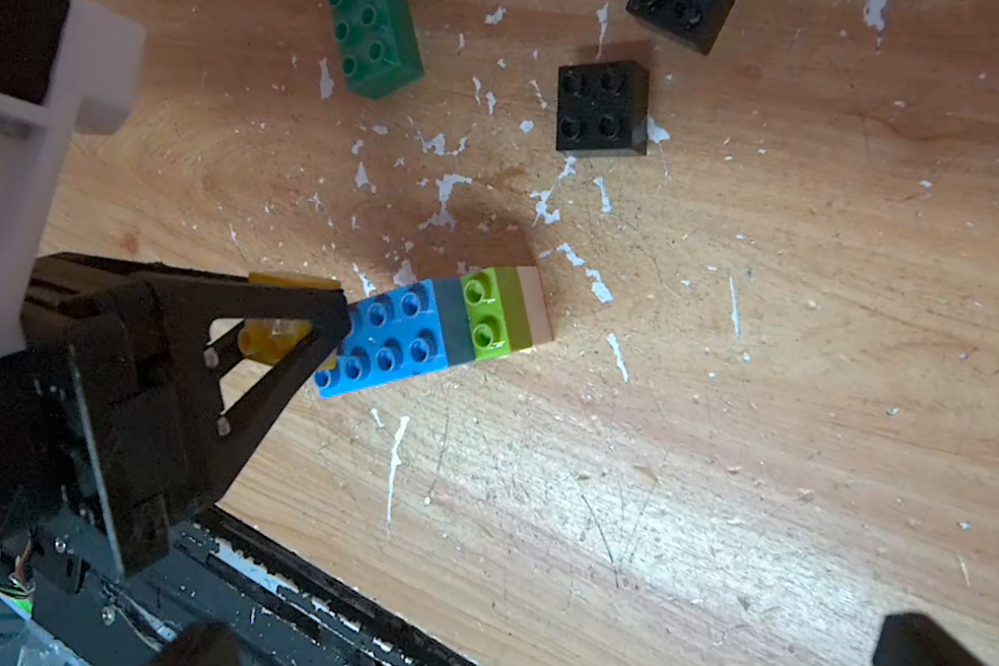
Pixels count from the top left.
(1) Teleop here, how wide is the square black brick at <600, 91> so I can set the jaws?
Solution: Around 3.5 cm.
